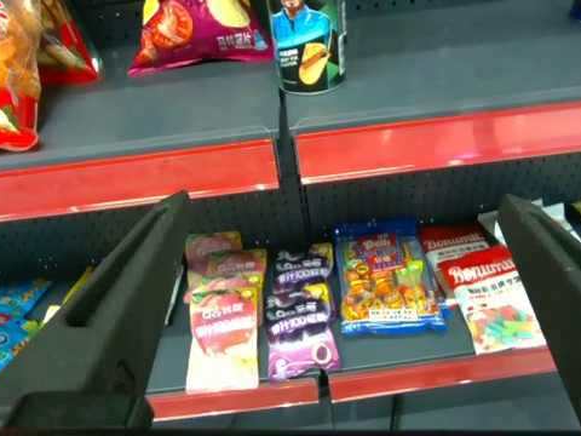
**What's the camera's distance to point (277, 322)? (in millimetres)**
649 mm

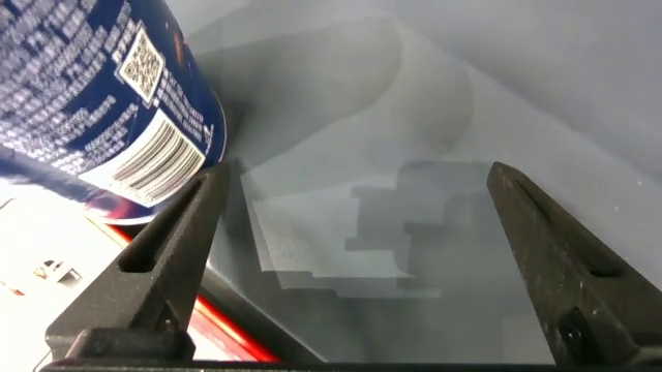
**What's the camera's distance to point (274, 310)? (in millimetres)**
119 mm

